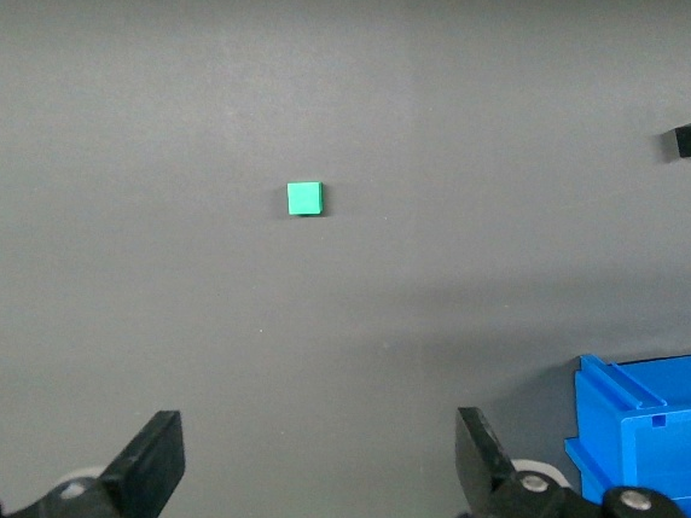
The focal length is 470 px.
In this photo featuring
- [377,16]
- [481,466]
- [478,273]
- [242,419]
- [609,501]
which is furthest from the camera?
[242,419]

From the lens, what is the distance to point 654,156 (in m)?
0.540

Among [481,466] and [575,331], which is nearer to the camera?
[481,466]

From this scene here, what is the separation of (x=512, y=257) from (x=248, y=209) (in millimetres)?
327

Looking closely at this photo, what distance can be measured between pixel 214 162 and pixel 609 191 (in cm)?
47.0

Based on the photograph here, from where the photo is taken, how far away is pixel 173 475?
0.144m

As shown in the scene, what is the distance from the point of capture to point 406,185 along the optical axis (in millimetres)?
556

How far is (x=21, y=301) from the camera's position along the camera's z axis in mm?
599

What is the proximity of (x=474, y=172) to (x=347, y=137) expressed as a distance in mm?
155

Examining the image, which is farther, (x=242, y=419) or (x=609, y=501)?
(x=242, y=419)

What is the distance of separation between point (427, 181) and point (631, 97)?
25.0 centimetres

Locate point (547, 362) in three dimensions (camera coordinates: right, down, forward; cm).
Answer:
(25.9, 13.3, 59.2)

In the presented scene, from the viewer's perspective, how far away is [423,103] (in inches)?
21.17

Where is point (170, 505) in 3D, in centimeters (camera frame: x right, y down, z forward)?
(-24.4, 34.5, 64.9)

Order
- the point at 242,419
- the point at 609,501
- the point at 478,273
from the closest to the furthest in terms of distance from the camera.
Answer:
the point at 609,501, the point at 478,273, the point at 242,419

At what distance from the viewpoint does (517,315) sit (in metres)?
0.581

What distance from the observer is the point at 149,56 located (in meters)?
0.537

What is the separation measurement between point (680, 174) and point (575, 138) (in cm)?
13.4

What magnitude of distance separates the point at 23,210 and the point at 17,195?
20mm

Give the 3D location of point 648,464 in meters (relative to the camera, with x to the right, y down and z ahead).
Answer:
(0.404, 0.274, 0.613)

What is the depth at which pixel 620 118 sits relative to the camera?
53.4 cm

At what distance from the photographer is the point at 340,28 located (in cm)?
52.6

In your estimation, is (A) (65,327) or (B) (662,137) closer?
(B) (662,137)
